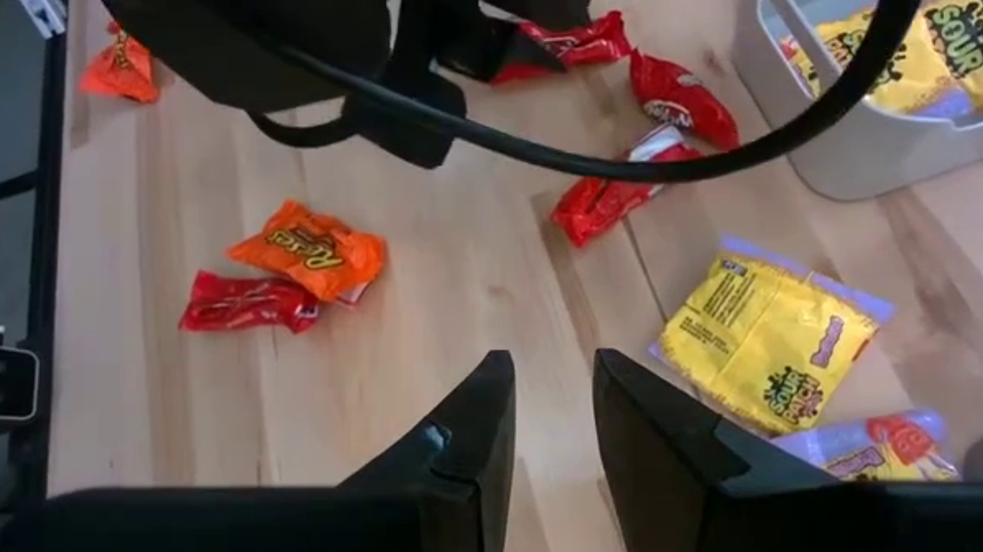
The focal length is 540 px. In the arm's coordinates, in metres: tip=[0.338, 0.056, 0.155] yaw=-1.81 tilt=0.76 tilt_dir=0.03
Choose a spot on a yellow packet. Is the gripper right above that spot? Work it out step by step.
Yellow packet: at (771, 329)
Where the gripper would land: (623, 444)
Offset right in the picture: about 0.070 m
Offset up in the picture: about 0.047 m
Picture right, in the arm's axes = (cos(yaw), sin(yaw)) = (cos(-1.81), sin(-1.81)) = (-0.237, -0.972)
Picture up, in the arm's axes = (-sin(yaw), cos(yaw)) = (0.972, -0.237)
Move = offset right * picture right + offset up * picture up = 0.070 * (-0.237, -0.972) + 0.047 * (0.972, -0.237) = (0.029, -0.079) m
Target = tip + move = (0.338, 0.056) + (0.029, -0.079) = (0.367, -0.023) m
Distance to move = sqrt(0.029^2 + (-0.079)^2) = 0.084 m
Lined up (within 0.02 m)? 0.084 >= 0.02, so no
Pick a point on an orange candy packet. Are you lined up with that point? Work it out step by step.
Orange candy packet: at (308, 248)
Where the gripper would land: (623, 444)
Offset right in the picture: about -0.164 m
Offset up in the picture: about 0.105 m
Picture right, in the arm's axes = (cos(yaw), sin(yaw)) = (cos(-1.81), sin(-1.81)) = (-0.237, -0.972)
Picture up, in the arm's axes = (-sin(yaw), cos(yaw)) = (0.972, -0.237)
Move = offset right * picture right + offset up * picture up = -0.164 * (-0.237, -0.972) + 0.105 * (0.972, -0.237) = (0.141, 0.135) m
Target = tip + move = (0.338, 0.056) + (0.141, 0.135) = (0.479, 0.191) m
Distance to move = sqrt(0.141^2 + 0.135^2) = 0.195 m
Lined up (within 0.02 m)? 0.195 >= 0.02, so no
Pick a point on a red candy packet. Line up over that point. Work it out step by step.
Red candy packet: at (676, 101)
Where the gripper would land: (623, 444)
Offset right in the picture: about 0.041 m
Offset up in the picture: about 0.174 m
Picture right, in the arm's axes = (cos(yaw), sin(yaw)) = (cos(-1.81), sin(-1.81)) = (-0.237, -0.972)
Picture up, in the arm's axes = (-sin(yaw), cos(yaw)) = (0.972, -0.237)
Move = offset right * picture right + offset up * picture up = 0.041 * (-0.237, -0.972) + 0.174 * (0.972, -0.237) = (0.159, -0.081) m
Target = tip + move = (0.338, 0.056) + (0.159, -0.081) = (0.497, -0.025) m
Distance to move = sqrt(0.159^2 + (-0.081)^2) = 0.178 m
Already lined up (within 0.02 m)? 0.178 >= 0.02, so no
